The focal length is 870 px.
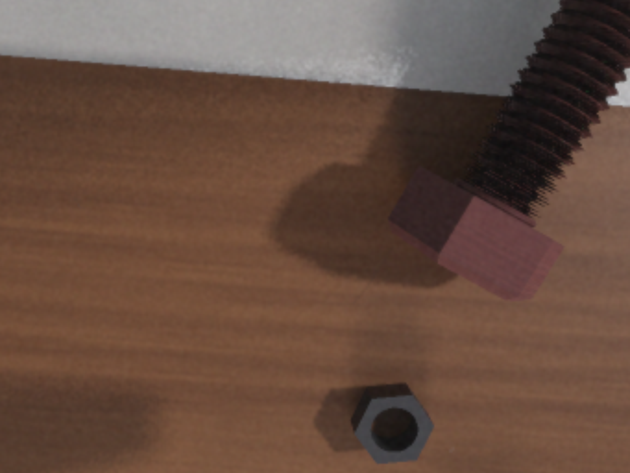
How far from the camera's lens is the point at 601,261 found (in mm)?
207

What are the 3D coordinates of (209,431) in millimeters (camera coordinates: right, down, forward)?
(-25, 47, 208)

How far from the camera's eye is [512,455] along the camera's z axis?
214 millimetres

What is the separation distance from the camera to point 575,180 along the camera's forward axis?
0.20 m

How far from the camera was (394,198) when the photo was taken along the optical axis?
0.20 metres

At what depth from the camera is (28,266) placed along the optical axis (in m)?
0.20

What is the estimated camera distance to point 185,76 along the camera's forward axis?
192 mm

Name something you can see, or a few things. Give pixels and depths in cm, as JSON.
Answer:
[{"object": "nut", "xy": [396, 444], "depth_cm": 20.7}, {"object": "bolt", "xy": [571, 74], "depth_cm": 17.6}]

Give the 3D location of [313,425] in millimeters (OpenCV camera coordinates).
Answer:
(-1, 45, 209)

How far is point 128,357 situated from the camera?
0.20m

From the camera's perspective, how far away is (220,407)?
0.21 meters
